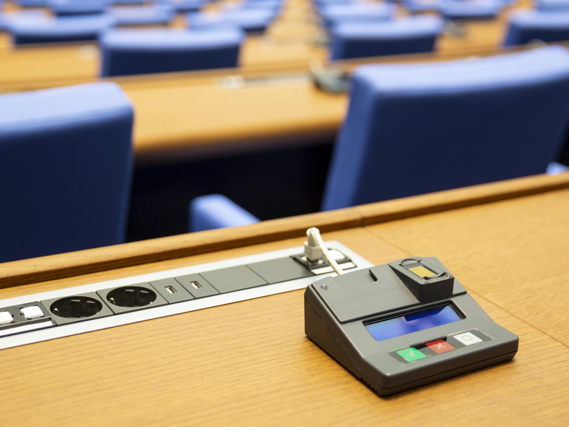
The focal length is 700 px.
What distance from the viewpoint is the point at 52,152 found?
75cm

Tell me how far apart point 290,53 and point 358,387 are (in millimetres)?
2295

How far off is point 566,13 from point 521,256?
140 inches

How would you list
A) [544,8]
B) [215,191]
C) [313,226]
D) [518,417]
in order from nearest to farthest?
1. [518,417]
2. [313,226]
3. [215,191]
4. [544,8]

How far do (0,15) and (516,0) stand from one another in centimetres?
488

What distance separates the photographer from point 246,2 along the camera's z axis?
587 centimetres

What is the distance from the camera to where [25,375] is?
448 mm

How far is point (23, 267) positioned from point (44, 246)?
27 cm

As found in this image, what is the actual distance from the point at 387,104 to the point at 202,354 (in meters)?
0.52

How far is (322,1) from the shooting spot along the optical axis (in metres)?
5.73

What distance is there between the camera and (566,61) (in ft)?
3.45

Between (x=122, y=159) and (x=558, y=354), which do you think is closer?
(x=558, y=354)

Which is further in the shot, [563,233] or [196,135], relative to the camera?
[196,135]

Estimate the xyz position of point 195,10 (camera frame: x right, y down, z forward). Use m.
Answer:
(-0.74, -1.68, 5.79)

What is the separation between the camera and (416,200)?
74 cm

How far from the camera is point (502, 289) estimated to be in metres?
0.58

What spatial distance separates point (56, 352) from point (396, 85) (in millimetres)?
581

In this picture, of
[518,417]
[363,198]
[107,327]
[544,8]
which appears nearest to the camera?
[518,417]

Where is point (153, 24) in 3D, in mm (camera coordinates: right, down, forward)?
(-698, -1004, 3715)

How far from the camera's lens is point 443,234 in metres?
0.68

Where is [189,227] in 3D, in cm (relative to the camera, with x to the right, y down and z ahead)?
(-17, 2, 123)

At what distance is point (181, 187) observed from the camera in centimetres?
146
